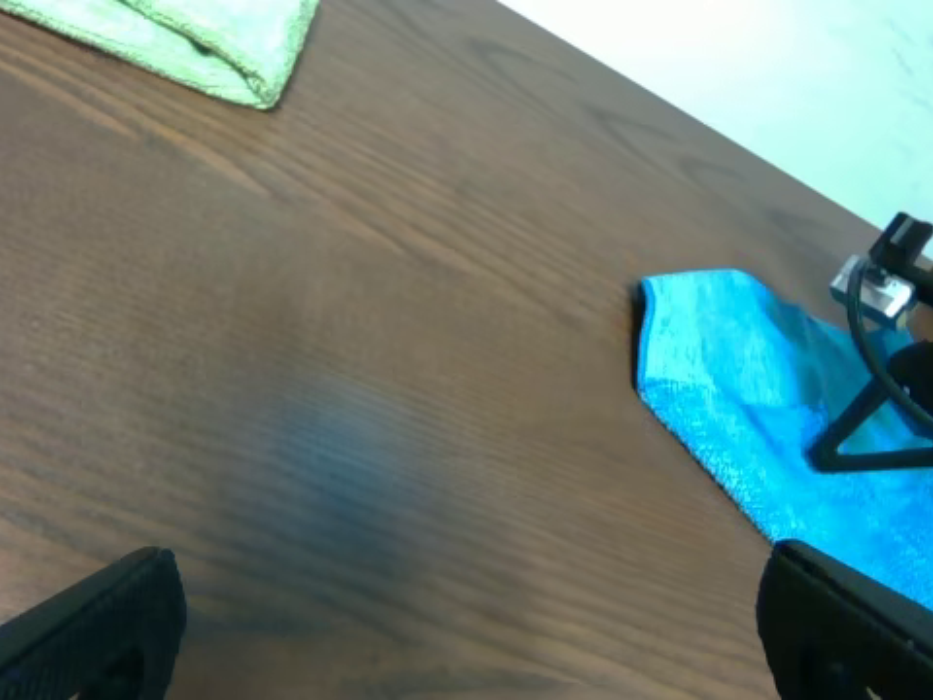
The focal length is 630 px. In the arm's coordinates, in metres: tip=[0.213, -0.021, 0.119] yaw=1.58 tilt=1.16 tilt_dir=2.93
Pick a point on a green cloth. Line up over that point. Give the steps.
Green cloth: pixel (224, 45)
Spot straight below the gripper: (250, 697)
Offset right in the picture ≈ -0.076 m
Offset up in the picture ≈ 0.263 m
Picture right, in the arm's axes = (cos(yaw), sin(yaw)) = (cos(1.58), sin(1.58)) = (-0.009, 1.000)
Picture up, in the arm's axes = (-sin(yaw), cos(yaw)) = (-1.000, -0.009)
Move = offset right · picture right + offset up · picture up = -0.076 · (-0.009, 1.000) + 0.263 · (-1.000, -0.009) = (-0.262, -0.078) m
Goal = tip + move = (0.213, -0.021) + (-0.262, -0.078) = (-0.049, -0.099) m
Distance to move = √((-0.262)² + (-0.078)²) = 0.273 m
Lined up to begin with (within 0.02 m)? 0.273 ≥ 0.02, so no
